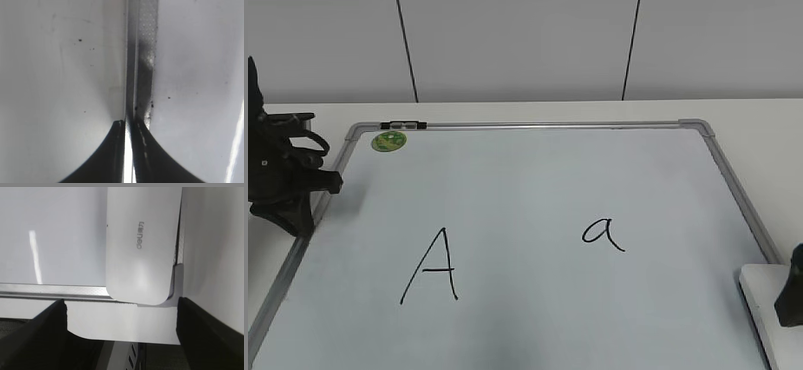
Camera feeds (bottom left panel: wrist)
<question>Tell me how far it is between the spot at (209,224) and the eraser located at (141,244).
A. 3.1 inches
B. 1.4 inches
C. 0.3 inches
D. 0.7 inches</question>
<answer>A</answer>
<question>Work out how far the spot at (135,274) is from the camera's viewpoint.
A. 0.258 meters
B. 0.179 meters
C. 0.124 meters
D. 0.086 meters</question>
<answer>B</answer>
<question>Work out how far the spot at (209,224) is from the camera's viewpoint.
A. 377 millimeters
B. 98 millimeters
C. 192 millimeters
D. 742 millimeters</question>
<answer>C</answer>
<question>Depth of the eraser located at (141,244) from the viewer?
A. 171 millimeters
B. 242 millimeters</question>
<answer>A</answer>
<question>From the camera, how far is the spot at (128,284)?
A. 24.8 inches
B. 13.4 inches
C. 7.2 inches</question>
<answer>C</answer>
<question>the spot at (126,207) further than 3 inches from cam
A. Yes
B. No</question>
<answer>A</answer>
